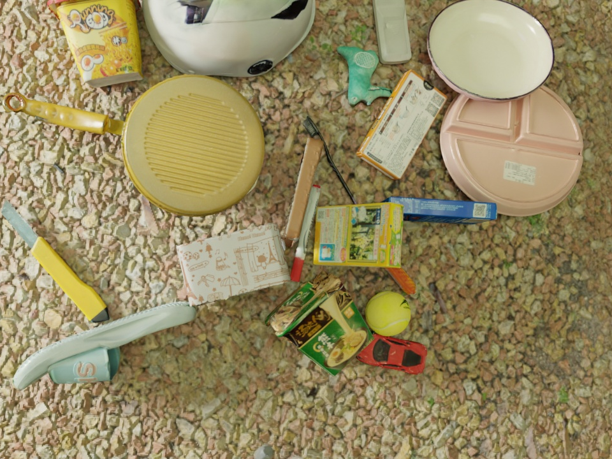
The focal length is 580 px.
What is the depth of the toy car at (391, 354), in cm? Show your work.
Endpoints: (360, 352), (425, 366)
Real size ≈ 9.8 cm
Size in the image = √((425 - 360)² + (366 - 352)²) = 66 px
Distance = focal length × real size / size in the image = 580 × 9.8 / 66 = 86.1 cm
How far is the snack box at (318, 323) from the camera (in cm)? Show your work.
Endpoints: (295, 290), (353, 357)
Real size ≈ 12.5 cm
Size in the image = √((353 - 295)² + (357 - 290)²) = 89 px
Distance = focal length × real size / size in the image = 580 × 12.5 / 89 = 81.5 cm
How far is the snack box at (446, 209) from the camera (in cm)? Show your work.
Endpoints: (383, 201), (496, 209)
Real size ≈ 16.6 cm
Size in the image = √((496 - 383)² + (209 - 201)²) = 113 px
Distance = focal length × real size / size in the image = 580 × 16.6 / 113 = 85.2 cm
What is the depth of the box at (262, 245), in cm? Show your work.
Endpoints: (181, 268), (322, 150)
Real size ≈ 24.7 cm
Size in the image = √((322 - 181)² + (268 - 150)²) = 184 px
Distance = focal length × real size / size in the image = 580 × 24.7 / 184 = 77.9 cm
